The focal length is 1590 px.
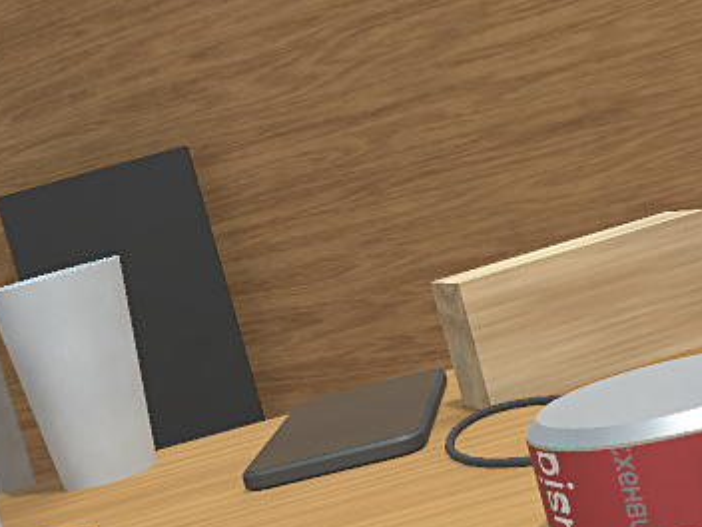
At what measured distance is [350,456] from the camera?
62.4 cm

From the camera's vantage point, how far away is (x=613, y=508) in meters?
0.411

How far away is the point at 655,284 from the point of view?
26.84 inches

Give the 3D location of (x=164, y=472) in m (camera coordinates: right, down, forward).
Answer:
(-0.087, 0.097, 0.737)

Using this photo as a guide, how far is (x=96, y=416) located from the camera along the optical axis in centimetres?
74.2

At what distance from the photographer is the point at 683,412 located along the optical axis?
40.4cm

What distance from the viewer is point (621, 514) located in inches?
16.15

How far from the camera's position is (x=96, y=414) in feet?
2.434

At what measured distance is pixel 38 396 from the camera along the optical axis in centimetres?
74.6

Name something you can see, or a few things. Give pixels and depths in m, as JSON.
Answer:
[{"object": "phone", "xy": [350, 430], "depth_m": 0.666}, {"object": "can", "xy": [691, 450], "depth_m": 0.401}, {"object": "cup", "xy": [80, 370], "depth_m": 0.738}]
